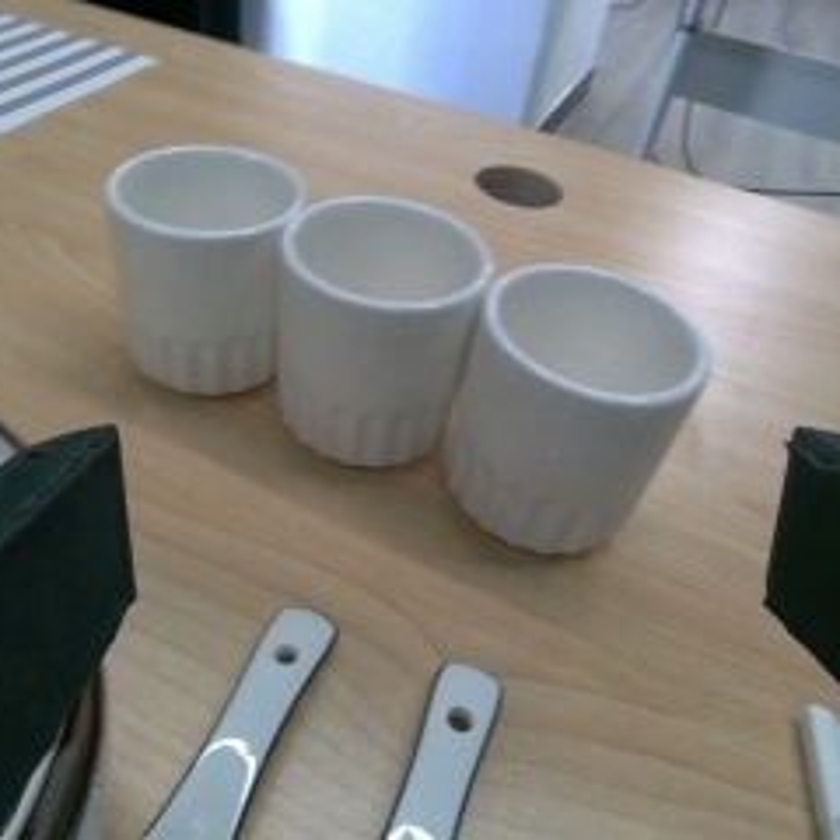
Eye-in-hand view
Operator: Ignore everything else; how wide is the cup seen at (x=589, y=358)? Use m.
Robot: 0.059 m
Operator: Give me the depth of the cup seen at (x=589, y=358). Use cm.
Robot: 24.3 cm
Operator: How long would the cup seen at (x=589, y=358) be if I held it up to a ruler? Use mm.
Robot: 87 mm
